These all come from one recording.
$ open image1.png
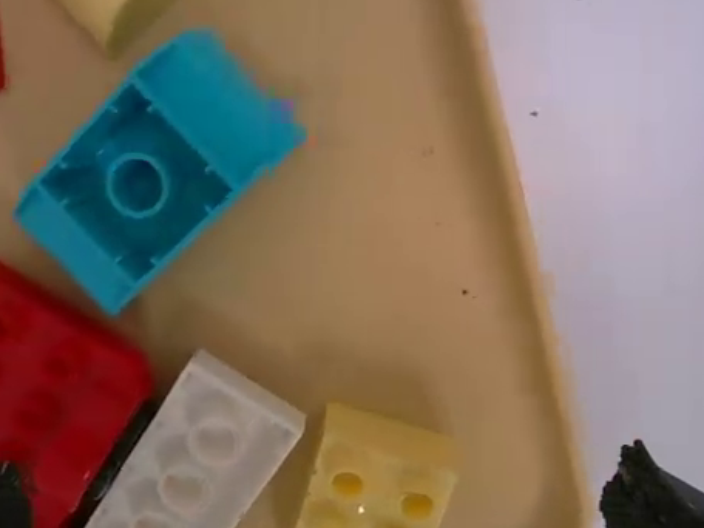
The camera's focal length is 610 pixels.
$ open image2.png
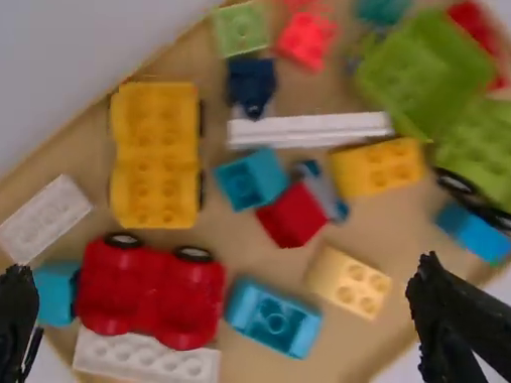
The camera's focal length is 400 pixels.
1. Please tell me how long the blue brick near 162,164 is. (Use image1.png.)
Approximately 0.058 m
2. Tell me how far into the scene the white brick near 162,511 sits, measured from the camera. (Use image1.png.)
Approximately 0.152 m
